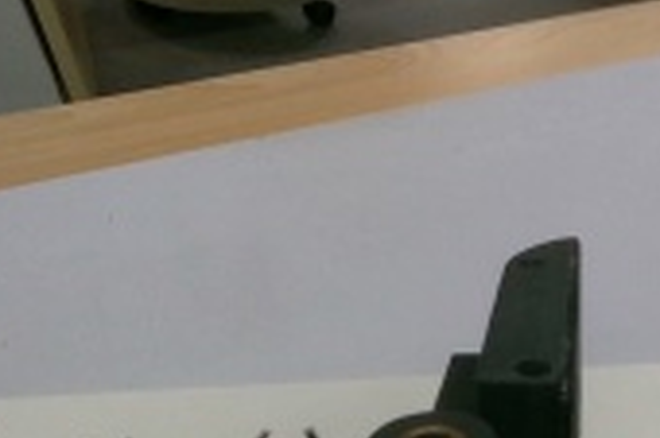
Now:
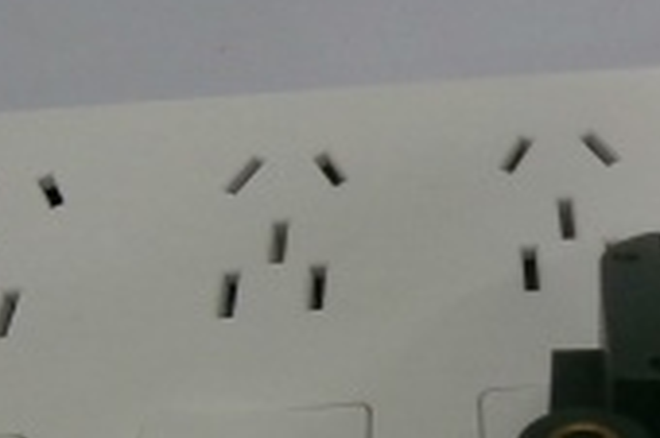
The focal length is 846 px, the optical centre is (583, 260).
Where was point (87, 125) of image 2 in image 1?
[154, 404]
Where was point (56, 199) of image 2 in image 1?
out of view
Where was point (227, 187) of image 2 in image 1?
out of view
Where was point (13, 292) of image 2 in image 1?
out of view
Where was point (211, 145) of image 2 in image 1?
[236, 420]
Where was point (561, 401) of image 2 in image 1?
on the gripper
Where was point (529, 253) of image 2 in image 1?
out of view
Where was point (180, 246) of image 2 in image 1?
out of view
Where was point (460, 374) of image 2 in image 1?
out of view
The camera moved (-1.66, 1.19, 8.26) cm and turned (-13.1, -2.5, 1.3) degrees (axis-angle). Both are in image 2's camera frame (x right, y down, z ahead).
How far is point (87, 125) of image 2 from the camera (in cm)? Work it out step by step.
Match in image 1: (154, 404)
Lens distortion: small
Without the rotation = (154, 404) rotated by (13.1, 2.5, -1.3) degrees = (206, 217)
Parallax in x = 206 - 87 = 119 px
Pixels from centre = 206 - 583 = -377 px
Depth = (focal length * move right - pixels from centre * move ahead) / parallax = (846 * (-1.66) - (-377) * 8.26) / 119 = (-1404.36 - (-3114.02)) / 119 = 1709.66 / 119 = 14.4 cm
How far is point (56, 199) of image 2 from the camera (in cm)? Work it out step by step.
Match in image 1: out of view, so can't triangulate
Estimated depth: about 13.5 cm
